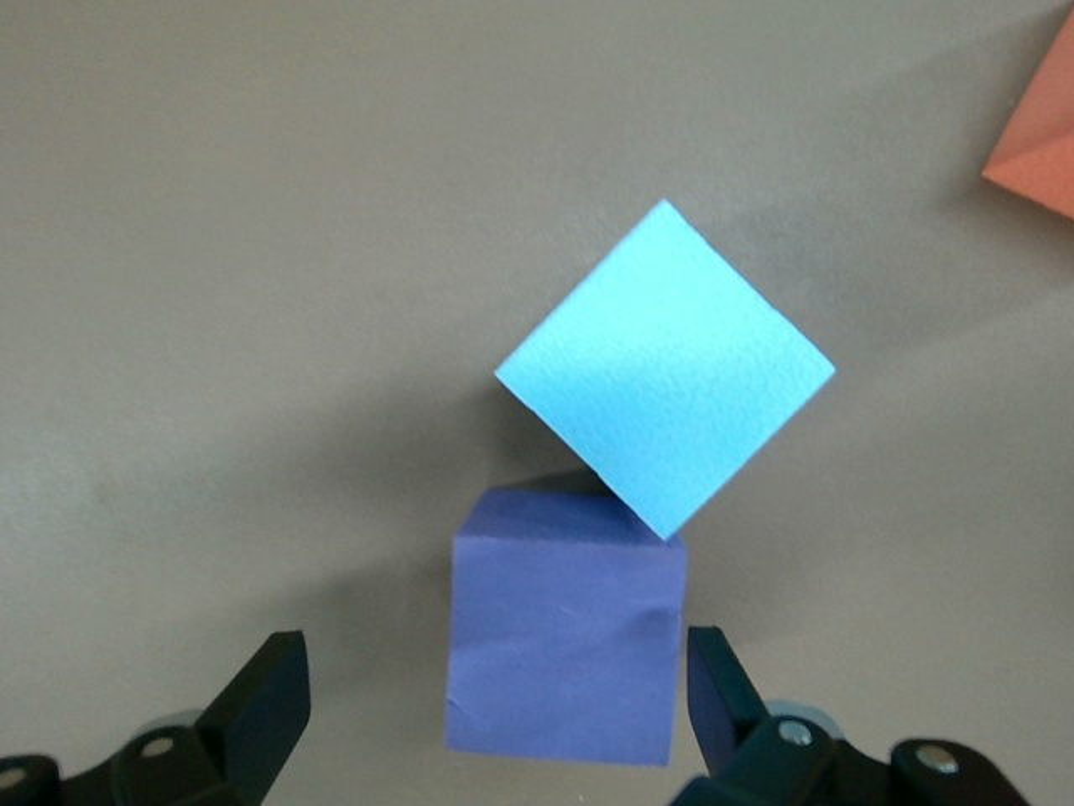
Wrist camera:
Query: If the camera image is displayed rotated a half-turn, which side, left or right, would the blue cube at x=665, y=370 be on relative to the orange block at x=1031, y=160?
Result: Right.
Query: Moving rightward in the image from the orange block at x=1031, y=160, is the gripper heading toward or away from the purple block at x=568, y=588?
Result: Away from.
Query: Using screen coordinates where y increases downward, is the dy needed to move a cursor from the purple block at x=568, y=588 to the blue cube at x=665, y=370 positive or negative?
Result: Negative.
